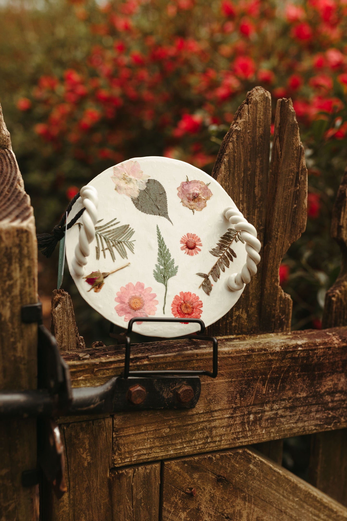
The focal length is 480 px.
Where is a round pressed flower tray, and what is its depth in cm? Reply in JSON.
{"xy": [156, 246], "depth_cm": 55.9}
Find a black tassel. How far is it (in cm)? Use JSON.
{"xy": [57, 231], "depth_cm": 54.5}
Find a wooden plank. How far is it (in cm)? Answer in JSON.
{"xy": [246, 193], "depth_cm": 62.7}
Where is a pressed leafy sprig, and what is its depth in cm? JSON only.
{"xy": [164, 265], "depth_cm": 55.8}
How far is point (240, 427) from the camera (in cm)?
60.5
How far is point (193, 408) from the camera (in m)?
0.577
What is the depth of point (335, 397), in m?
0.656
